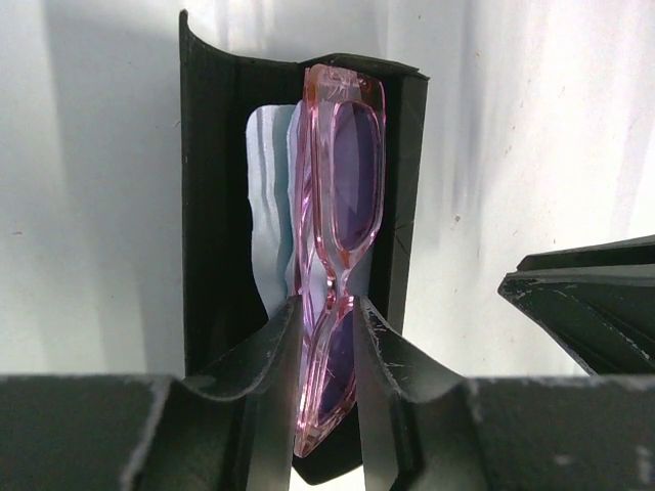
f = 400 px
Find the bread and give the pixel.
I can't find the bread in this picture.
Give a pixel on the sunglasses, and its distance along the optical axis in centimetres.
343,174, 13 centimeters
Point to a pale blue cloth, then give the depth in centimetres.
268,184, 13 centimeters
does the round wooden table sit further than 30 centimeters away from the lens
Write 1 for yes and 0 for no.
I can't spot any round wooden table.
